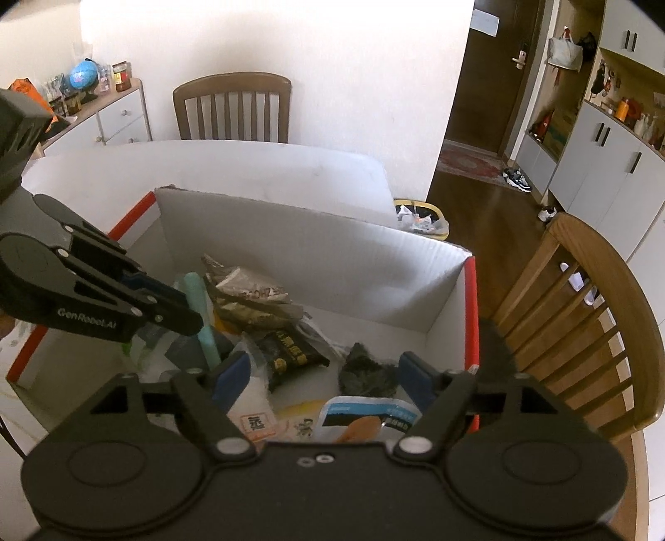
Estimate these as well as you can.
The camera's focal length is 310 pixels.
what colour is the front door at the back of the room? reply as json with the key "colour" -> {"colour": "dark brown"}
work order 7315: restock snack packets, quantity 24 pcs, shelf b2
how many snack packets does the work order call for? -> 24 pcs
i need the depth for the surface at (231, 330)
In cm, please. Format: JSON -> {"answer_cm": 24}
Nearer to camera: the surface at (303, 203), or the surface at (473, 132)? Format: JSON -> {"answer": "surface at (303, 203)"}
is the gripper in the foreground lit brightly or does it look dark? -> it looks dark
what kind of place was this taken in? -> it's inside a home, in what looks like a dining area.
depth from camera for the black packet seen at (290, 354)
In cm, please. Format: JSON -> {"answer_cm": 24}
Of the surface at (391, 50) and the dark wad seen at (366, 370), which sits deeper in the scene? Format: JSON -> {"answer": "surface at (391, 50)"}
